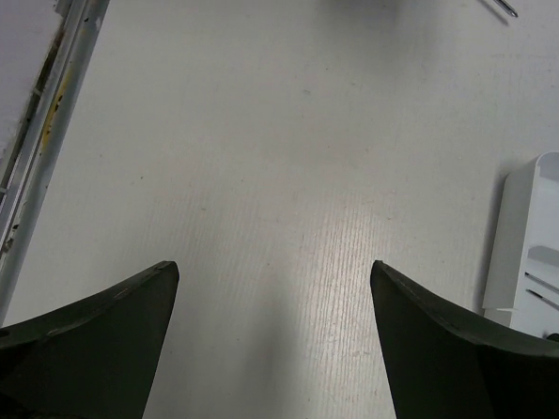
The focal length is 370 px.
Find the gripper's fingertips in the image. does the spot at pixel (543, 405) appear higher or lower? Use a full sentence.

In the image, the spot at pixel (543, 405) appears lower than the gripper's fingertips.

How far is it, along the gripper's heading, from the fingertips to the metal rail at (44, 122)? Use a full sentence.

In the pointing direction, the distance still to close between the jaws and the metal rail at (44, 122) is 19.6cm.

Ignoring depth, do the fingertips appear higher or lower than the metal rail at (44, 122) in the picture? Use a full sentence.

In the picture, the fingertips appear lower than the metal rail at (44, 122).

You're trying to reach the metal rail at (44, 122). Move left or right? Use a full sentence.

In this image, the metal rail at (44, 122) sits on the gripper's left.

